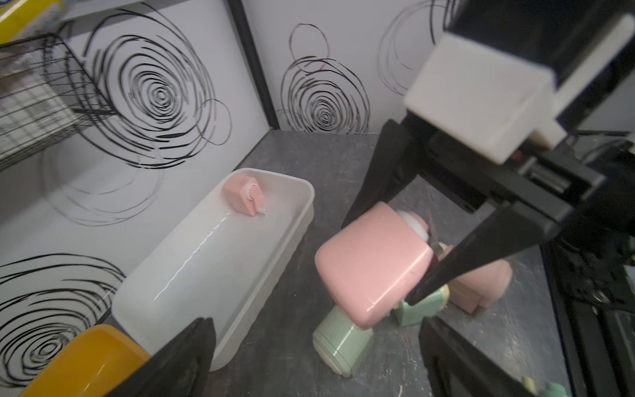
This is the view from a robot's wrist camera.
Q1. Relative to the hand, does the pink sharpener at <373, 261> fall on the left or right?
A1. Going by the photo, right.

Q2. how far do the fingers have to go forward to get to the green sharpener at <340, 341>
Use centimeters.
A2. 9.4 centimeters ahead.

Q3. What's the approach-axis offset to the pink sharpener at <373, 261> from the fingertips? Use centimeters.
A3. Around 4.1 centimeters to go.

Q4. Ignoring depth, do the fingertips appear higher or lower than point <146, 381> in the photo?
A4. In the photo, the fingertips appear higher than point <146, 381>.

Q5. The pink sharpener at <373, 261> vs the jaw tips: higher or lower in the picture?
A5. In the picture, the pink sharpener at <373, 261> appears higher than the jaw tips.

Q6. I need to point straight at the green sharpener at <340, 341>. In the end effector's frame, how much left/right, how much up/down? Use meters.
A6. The gripper should go 0.029 meters to the right and 0.158 meters down.

